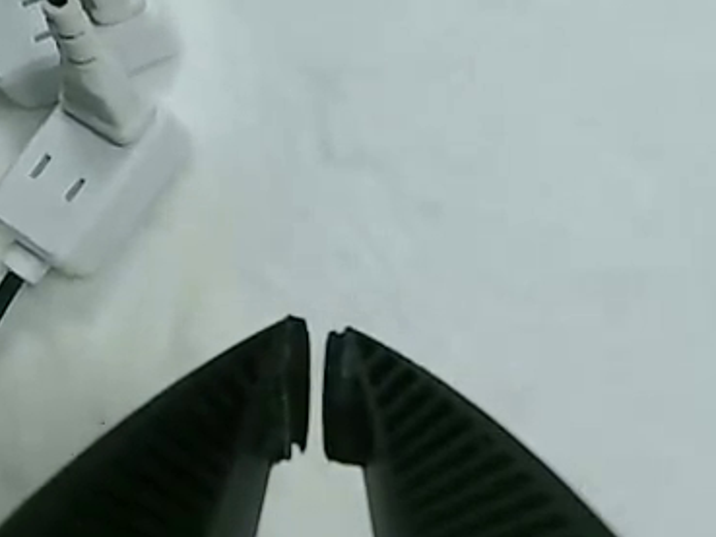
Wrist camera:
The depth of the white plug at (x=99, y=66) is 20.2 cm.
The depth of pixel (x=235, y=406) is 11.4 cm.
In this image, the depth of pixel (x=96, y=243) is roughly 22.0 cm.
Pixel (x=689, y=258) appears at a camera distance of 21.1 cm.
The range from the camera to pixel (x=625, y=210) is 21.6 cm.
